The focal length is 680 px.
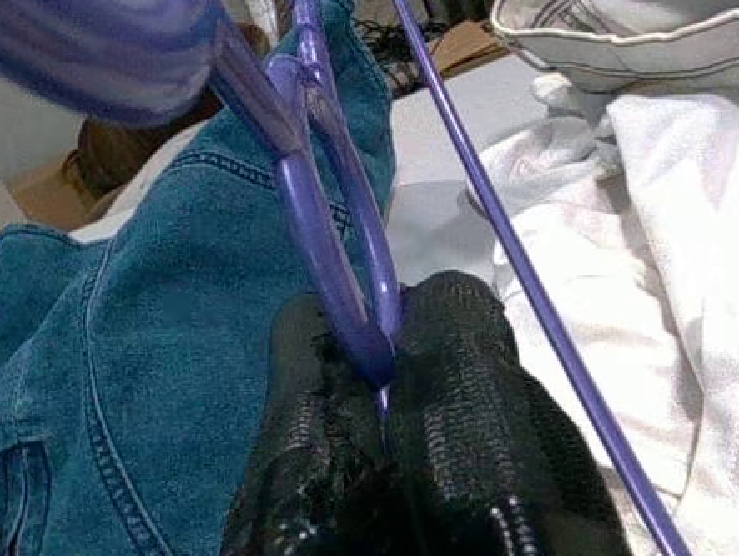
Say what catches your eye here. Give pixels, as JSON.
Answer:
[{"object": "purple wire", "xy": [319, 199]}]

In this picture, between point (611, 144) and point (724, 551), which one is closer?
point (724, 551)

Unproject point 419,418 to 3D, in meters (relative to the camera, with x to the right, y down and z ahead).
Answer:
(0.005, 0.013, 0.065)

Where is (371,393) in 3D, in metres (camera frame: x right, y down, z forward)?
(0.000, 0.013, 0.076)

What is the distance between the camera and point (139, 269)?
291 millimetres

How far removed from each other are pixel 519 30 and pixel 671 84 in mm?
75

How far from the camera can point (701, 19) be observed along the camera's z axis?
313 mm

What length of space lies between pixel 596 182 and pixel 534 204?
0.031 m

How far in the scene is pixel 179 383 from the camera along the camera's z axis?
0.265 meters

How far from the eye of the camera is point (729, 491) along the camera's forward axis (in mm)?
191

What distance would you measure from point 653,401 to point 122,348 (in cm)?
20.1

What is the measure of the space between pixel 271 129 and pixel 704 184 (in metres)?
0.217

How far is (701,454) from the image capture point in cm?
20.0

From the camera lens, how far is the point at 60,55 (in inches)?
2.23

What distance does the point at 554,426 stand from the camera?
0.063 m

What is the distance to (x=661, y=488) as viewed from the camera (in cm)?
20.7

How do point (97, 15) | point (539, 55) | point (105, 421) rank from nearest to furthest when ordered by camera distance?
1. point (97, 15)
2. point (105, 421)
3. point (539, 55)

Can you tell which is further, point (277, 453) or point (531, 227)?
point (531, 227)
